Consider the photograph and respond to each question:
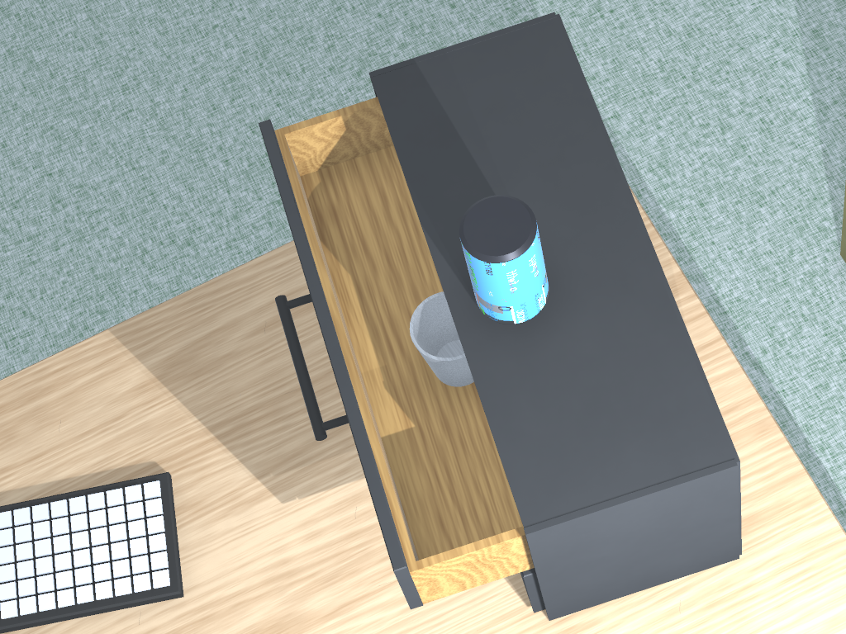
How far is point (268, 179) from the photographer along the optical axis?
9.756 feet

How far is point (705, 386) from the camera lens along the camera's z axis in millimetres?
1756

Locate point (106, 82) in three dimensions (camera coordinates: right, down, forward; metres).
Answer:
(-0.480, -0.355, 3.096)

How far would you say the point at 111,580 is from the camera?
1980 mm

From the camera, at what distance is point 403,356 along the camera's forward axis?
6.334ft

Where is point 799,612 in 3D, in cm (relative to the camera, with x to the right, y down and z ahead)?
(34.7, 27.3, 188.1)

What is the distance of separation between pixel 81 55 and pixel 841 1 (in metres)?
1.15

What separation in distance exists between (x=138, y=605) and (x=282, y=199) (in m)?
0.42

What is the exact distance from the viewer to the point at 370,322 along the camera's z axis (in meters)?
1.95

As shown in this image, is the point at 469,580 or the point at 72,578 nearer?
the point at 469,580

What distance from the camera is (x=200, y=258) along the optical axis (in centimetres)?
292.8

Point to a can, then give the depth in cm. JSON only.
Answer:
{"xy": [505, 258], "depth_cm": 170.5}

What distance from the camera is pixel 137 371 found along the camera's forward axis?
6.885 feet

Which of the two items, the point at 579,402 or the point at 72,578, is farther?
the point at 72,578

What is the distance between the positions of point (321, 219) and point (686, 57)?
3.624 feet

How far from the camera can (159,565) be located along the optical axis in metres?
1.98

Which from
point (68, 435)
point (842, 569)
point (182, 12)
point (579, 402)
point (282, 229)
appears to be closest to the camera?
point (579, 402)

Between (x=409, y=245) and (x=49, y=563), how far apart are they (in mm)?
469
